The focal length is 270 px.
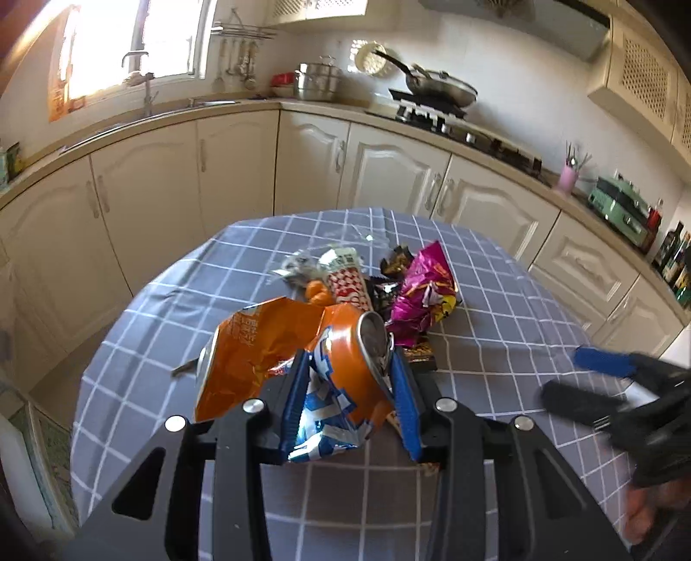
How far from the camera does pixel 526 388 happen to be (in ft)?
0.611

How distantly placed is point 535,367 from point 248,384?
25.0 centimetres

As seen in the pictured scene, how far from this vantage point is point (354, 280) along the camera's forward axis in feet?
0.707

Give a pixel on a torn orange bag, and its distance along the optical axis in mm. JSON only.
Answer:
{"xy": [255, 350], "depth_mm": 132}

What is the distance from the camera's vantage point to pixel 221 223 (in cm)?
111.6

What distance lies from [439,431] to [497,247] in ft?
1.261

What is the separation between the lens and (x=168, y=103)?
90.0 centimetres

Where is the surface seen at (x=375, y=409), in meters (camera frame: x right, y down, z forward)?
(0.012, 0.051, 0.104)

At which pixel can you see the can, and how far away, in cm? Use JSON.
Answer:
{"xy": [345, 367], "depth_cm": 10.4}

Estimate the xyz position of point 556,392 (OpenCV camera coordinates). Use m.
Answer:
(0.202, 0.100, 0.183)

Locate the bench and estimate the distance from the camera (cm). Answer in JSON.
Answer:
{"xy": [496, 327], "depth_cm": 23.8}

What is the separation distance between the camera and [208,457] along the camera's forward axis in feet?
0.202

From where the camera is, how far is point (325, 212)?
34.8 centimetres

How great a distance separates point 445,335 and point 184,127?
1041mm

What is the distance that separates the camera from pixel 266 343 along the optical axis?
0.445 ft

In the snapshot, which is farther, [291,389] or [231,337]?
[231,337]

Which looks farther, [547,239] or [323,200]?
[323,200]

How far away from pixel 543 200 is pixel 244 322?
88.0 centimetres

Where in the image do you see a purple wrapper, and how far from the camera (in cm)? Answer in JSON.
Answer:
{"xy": [426, 286], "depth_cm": 18.8}

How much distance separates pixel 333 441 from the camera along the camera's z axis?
101mm

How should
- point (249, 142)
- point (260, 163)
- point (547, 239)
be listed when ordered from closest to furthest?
1. point (547, 239)
2. point (249, 142)
3. point (260, 163)
